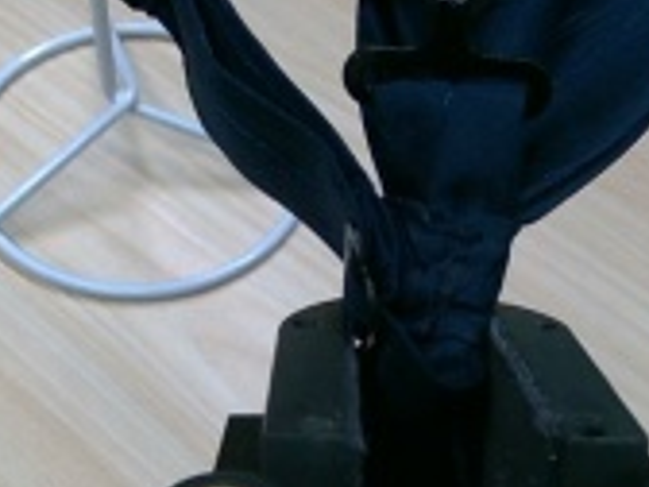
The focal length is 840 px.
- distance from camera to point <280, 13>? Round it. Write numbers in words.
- forty centimetres
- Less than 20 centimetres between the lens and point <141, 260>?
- no
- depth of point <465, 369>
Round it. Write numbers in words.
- nine centimetres
